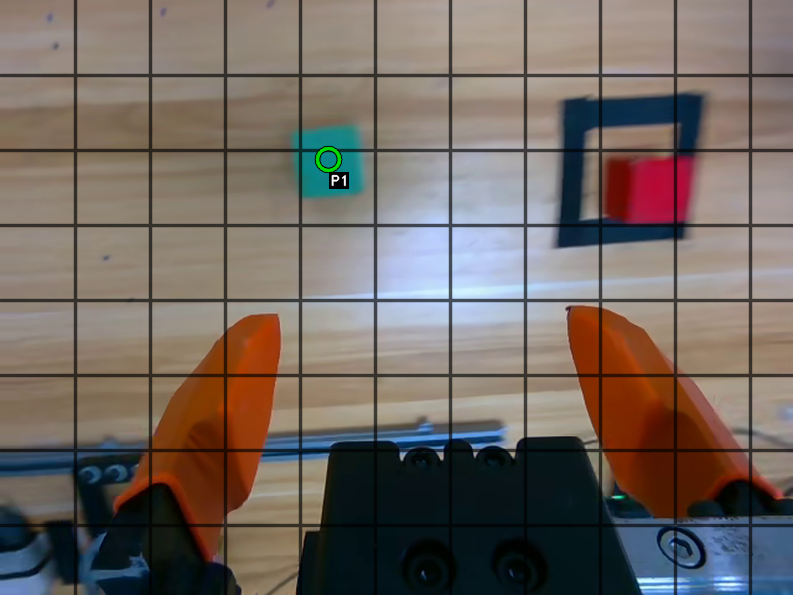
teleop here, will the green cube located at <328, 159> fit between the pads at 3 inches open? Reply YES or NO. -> YES
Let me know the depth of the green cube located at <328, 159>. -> 11.6 inches
